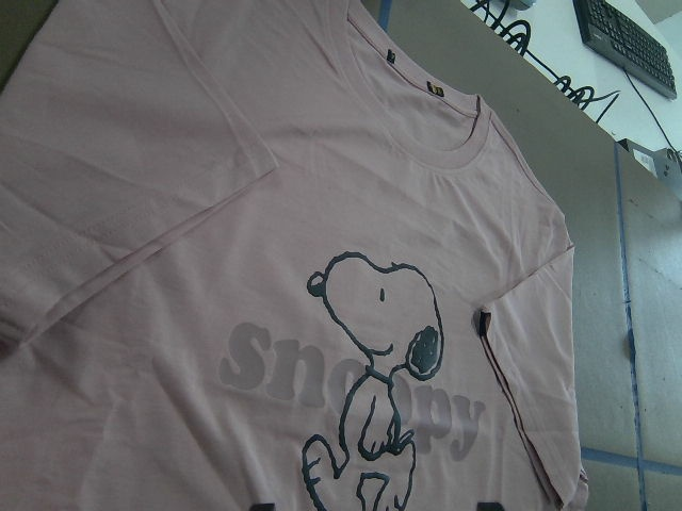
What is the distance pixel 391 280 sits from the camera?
345 millimetres

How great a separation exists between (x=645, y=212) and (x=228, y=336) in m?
0.625

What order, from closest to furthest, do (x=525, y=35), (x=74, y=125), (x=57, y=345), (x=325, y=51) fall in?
(x=57, y=345)
(x=74, y=125)
(x=325, y=51)
(x=525, y=35)

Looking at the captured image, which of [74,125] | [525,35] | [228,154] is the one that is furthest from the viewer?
[525,35]

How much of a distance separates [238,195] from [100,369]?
117 millimetres

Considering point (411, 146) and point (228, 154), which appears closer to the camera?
point (228, 154)

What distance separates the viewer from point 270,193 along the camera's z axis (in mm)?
298

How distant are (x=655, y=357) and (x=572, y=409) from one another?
23.3 centimetres

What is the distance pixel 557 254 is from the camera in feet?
1.602

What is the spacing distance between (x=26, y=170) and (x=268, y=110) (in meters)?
0.141

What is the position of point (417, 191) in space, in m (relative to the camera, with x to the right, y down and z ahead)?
(0.058, -0.052, 0.382)

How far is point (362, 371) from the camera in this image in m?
0.312

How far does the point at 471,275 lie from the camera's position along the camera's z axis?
0.400 meters

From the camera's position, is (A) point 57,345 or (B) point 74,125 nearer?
(A) point 57,345

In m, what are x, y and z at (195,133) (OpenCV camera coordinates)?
(-0.081, -0.069, 0.276)

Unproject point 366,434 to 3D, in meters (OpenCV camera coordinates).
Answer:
(0.015, 0.108, 0.302)

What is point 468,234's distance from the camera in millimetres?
409

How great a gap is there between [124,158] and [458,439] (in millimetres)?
280

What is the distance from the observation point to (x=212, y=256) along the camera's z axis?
0.874 ft

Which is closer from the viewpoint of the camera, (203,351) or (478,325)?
(203,351)

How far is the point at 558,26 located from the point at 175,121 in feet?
2.688

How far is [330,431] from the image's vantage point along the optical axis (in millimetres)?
287

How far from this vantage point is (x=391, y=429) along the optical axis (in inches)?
12.40
